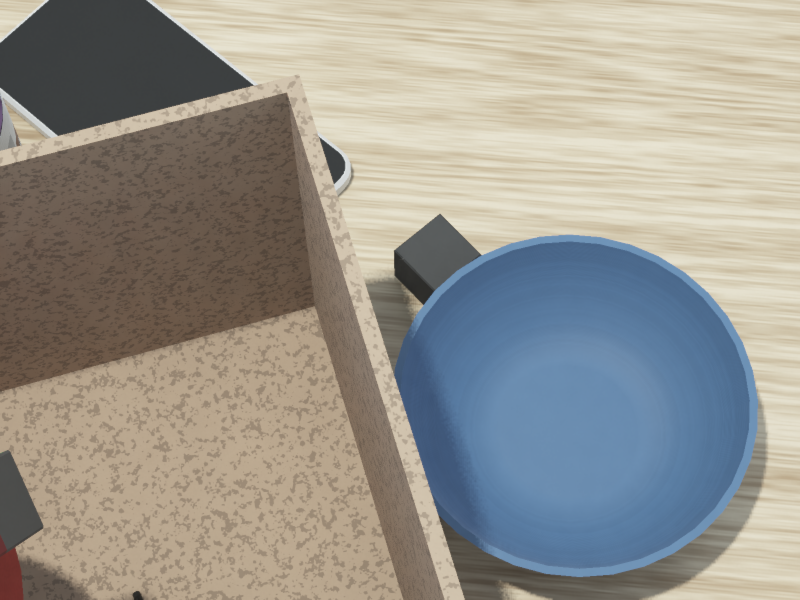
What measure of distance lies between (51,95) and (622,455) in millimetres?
281

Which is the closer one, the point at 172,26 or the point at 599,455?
the point at 599,455

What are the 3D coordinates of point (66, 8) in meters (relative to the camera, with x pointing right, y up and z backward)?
(-0.143, 0.125, -0.778)

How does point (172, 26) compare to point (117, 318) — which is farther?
point (172, 26)

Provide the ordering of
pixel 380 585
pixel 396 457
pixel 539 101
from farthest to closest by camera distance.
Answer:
pixel 539 101 > pixel 380 585 > pixel 396 457

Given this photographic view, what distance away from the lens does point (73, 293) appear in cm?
65.5

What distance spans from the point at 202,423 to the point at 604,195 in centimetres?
19.0

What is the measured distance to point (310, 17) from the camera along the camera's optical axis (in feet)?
2.575

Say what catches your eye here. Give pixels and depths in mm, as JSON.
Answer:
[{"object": "cube", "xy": [431, 257], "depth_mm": 710}]

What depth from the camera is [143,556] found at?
68.4 cm

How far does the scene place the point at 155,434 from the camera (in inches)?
27.72

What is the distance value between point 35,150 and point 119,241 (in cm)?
7.1

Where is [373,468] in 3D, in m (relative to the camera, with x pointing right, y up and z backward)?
(-0.009, -0.060, -0.645)

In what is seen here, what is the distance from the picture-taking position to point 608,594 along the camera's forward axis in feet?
2.230

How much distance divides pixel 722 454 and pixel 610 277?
8.2 centimetres

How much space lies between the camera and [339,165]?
0.746 metres

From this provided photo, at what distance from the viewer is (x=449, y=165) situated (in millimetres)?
755

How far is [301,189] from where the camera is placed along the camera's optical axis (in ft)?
2.052
